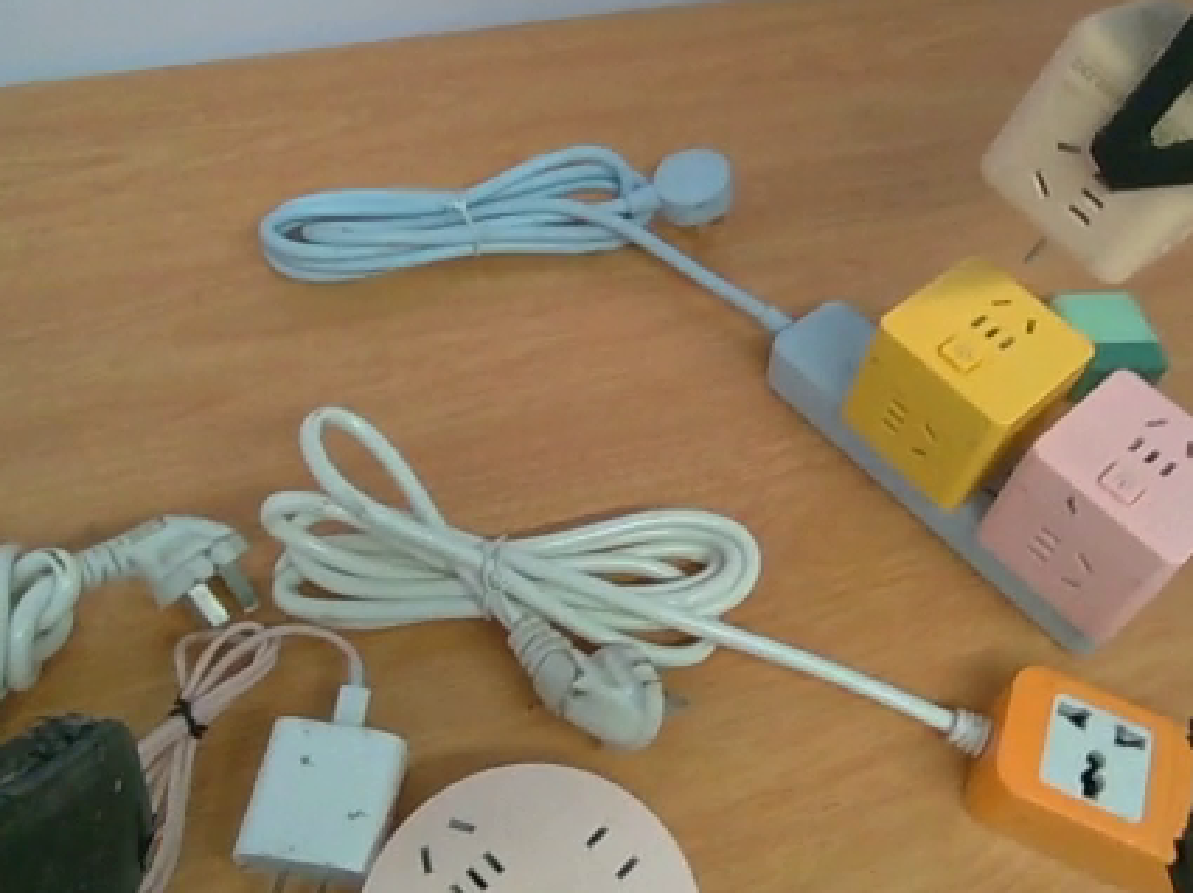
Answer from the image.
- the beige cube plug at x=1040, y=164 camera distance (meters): 0.321
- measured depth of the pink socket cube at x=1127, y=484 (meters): 0.357
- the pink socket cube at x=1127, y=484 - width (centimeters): 7.9
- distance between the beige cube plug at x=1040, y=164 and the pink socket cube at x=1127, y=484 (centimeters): 11.1
